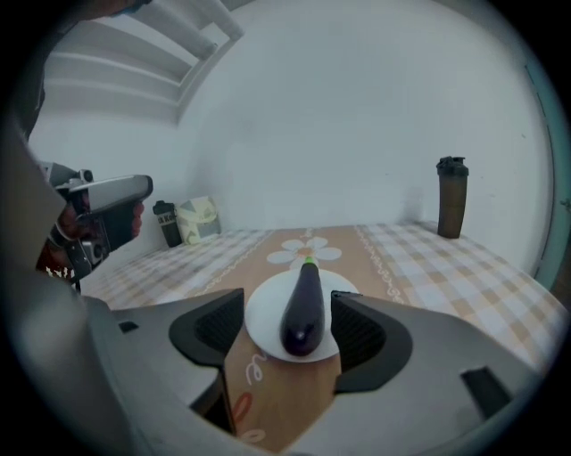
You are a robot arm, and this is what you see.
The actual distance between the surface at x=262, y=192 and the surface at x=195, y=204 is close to 0.281 m.
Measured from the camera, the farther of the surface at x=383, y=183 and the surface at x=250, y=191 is the surface at x=250, y=191.
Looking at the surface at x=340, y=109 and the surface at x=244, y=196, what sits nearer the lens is the surface at x=340, y=109.
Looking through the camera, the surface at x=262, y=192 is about 0.536 m away.
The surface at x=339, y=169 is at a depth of 0.439 m.
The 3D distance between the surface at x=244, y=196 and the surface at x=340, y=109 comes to 0.510 m.
